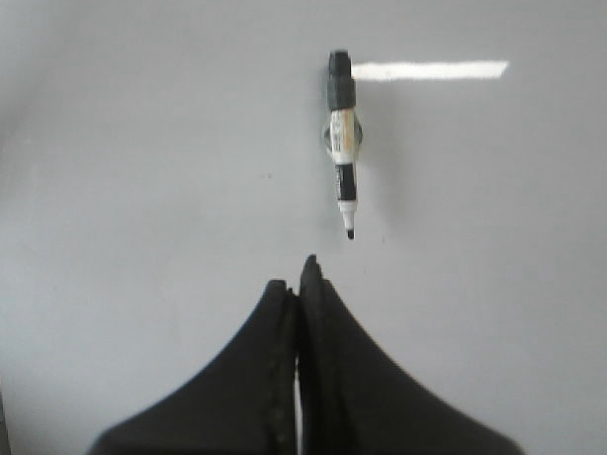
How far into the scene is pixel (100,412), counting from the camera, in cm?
Approximately 42.5 cm.
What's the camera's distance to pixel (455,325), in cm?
Approximately 40.1 cm.
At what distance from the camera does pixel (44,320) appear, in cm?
Approximately 40.4 cm.
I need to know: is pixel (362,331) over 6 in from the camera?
Nope.
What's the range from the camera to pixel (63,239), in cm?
Approximately 38.7 cm.
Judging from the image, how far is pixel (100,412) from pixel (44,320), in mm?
Approximately 92 mm.
